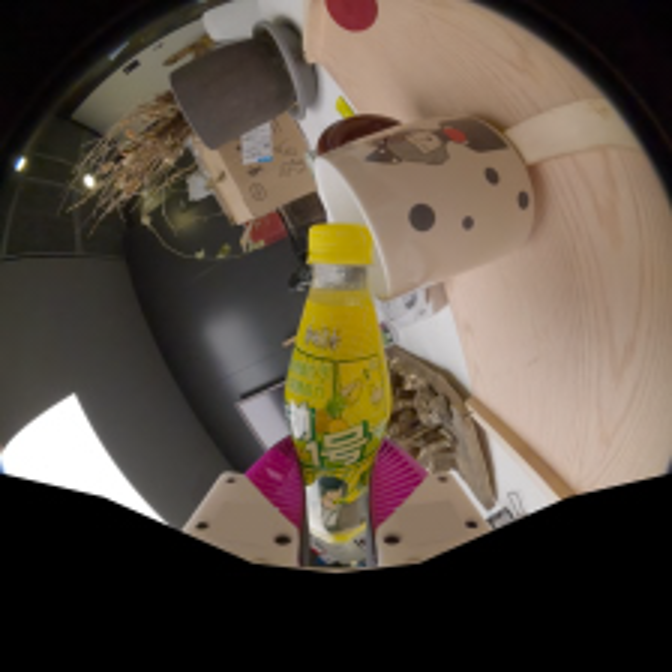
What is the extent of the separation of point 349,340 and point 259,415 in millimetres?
2602

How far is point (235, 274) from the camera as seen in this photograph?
2265 mm

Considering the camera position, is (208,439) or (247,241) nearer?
(247,241)

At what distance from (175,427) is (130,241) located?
2.09 metres

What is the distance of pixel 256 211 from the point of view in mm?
614

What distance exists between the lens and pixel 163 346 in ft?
7.72

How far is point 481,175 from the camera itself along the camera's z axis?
83 mm

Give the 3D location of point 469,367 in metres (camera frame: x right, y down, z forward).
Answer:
(0.176, 0.043, 0.315)

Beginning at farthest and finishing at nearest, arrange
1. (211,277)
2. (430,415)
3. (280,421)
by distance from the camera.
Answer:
(280,421) > (211,277) > (430,415)

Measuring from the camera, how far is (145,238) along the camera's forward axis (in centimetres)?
211.2

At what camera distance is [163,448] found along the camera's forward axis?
5.810 feet

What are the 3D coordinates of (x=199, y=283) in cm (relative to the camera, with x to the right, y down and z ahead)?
(-132.4, -49.9, 226.0)

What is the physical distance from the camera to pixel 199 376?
2437mm

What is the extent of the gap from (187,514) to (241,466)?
1.14 meters

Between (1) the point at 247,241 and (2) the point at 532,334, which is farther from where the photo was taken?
(1) the point at 247,241

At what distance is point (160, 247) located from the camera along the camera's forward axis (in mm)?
2152

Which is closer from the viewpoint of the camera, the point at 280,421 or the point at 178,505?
the point at 178,505

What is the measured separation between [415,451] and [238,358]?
2.29m

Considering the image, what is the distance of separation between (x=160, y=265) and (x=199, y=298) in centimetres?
61.7

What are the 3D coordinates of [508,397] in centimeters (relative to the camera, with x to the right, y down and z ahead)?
(18.5, 6.7, 23.2)

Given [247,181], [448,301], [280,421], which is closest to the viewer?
[448,301]

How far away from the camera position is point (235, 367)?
2.44 metres

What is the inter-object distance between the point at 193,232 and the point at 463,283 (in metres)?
2.63
